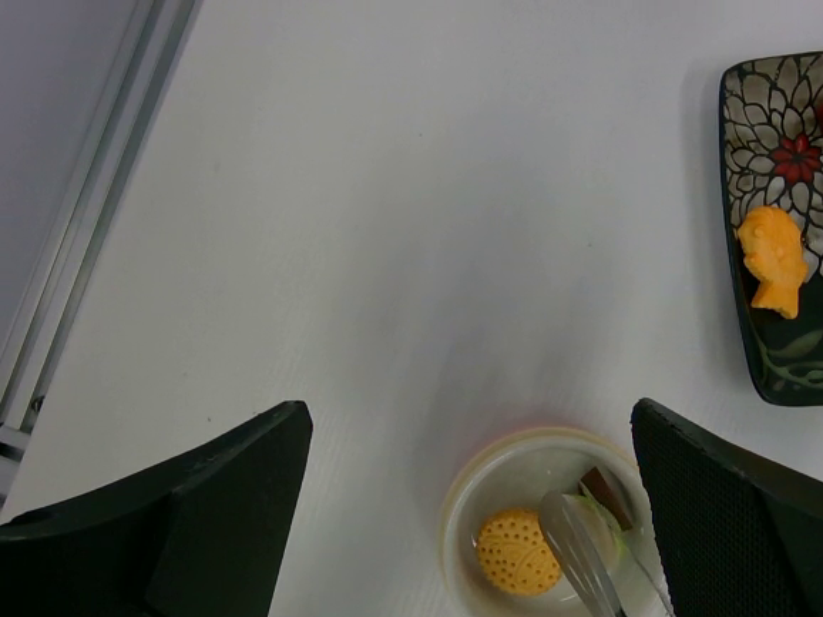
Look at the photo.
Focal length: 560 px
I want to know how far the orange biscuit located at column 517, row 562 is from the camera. Roughly 0.288 meters.
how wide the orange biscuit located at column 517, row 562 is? Roughly 0.036 meters.
